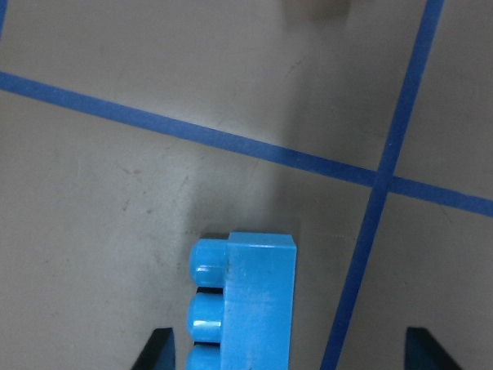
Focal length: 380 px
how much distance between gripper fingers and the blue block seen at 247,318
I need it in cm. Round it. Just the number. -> 5
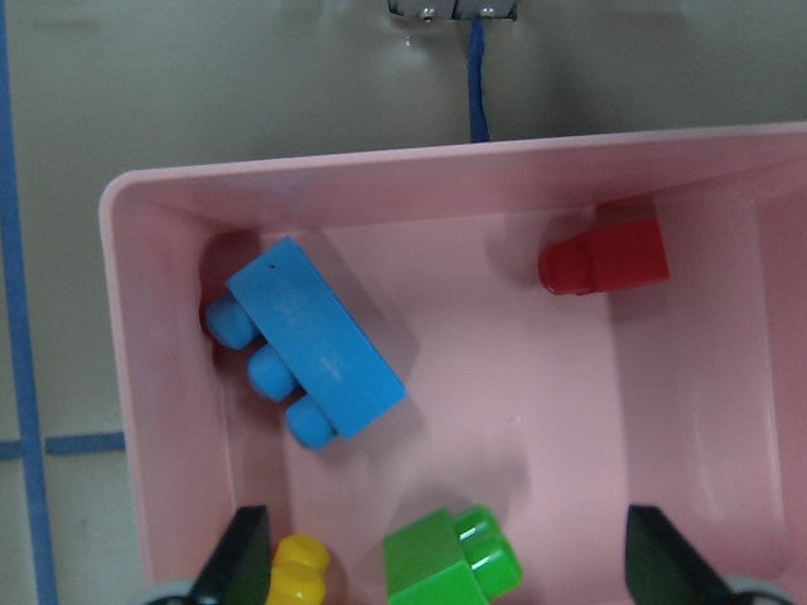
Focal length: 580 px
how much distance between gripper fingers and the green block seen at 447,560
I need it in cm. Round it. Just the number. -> 11
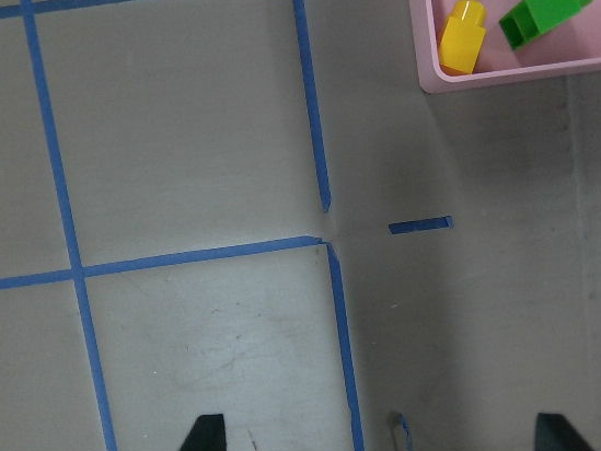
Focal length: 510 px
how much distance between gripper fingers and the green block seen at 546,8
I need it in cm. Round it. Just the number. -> 37
